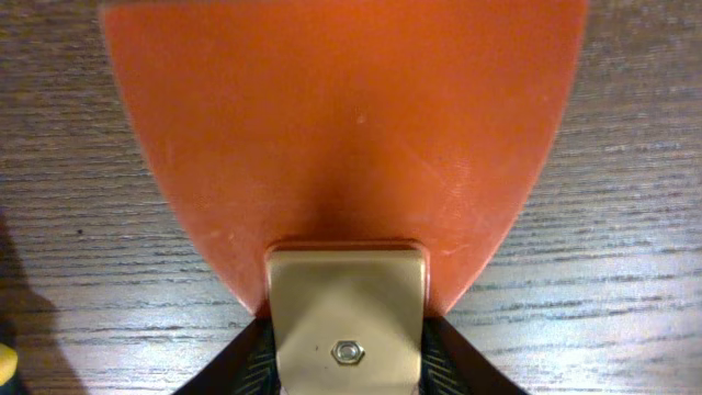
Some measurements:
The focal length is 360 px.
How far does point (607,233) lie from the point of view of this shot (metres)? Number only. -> 0.09
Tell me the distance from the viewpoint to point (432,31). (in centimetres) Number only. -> 8
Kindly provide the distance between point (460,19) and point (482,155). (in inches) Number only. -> 1
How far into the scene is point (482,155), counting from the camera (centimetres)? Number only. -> 8
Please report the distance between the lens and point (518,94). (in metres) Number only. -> 0.08
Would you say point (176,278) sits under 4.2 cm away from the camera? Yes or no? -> no
